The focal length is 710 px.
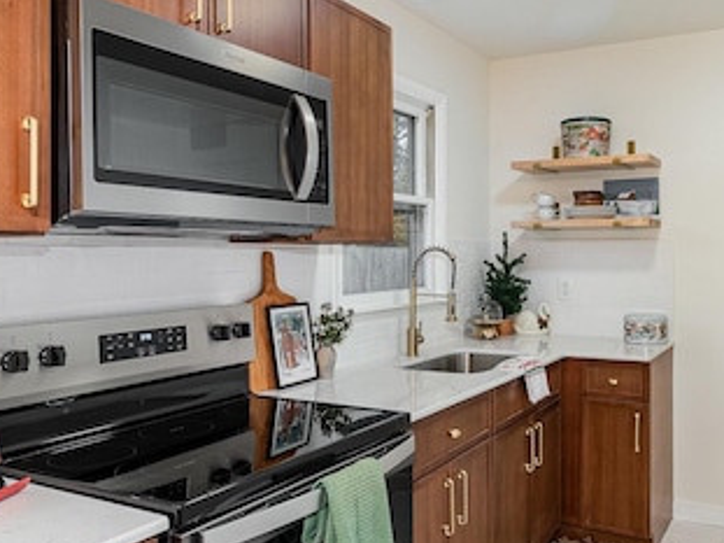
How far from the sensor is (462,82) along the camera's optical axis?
145 inches

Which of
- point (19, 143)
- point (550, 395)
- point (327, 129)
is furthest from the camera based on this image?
point (550, 395)

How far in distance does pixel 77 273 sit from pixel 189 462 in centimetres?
62

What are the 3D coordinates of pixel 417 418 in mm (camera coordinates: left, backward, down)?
(-161, -1970, 406)

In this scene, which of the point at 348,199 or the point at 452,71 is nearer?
the point at 348,199

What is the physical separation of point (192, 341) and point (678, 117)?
2615mm

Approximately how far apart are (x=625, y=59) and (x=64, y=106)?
2.95 m

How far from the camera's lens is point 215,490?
1358 millimetres

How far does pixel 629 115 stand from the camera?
3.54 meters

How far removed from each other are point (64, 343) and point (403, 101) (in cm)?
204

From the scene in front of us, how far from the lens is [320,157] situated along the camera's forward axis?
2042mm

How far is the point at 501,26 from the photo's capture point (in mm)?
3379

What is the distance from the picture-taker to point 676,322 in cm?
343

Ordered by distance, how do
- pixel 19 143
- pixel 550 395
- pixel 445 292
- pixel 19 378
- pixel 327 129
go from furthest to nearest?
pixel 445 292, pixel 550 395, pixel 327 129, pixel 19 378, pixel 19 143

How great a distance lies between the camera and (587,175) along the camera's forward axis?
3668 millimetres

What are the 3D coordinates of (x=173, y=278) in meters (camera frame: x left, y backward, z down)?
(0.53, -2.15, 0.02)

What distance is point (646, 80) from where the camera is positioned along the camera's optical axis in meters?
3.49

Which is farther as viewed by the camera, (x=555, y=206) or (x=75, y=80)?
(x=555, y=206)

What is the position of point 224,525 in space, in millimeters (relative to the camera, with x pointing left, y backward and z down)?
(244, -1340, 463)

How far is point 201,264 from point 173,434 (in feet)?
1.93

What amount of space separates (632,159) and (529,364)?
4.02 feet

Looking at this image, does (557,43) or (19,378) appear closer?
(19,378)

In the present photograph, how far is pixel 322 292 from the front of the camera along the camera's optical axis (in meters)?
2.72
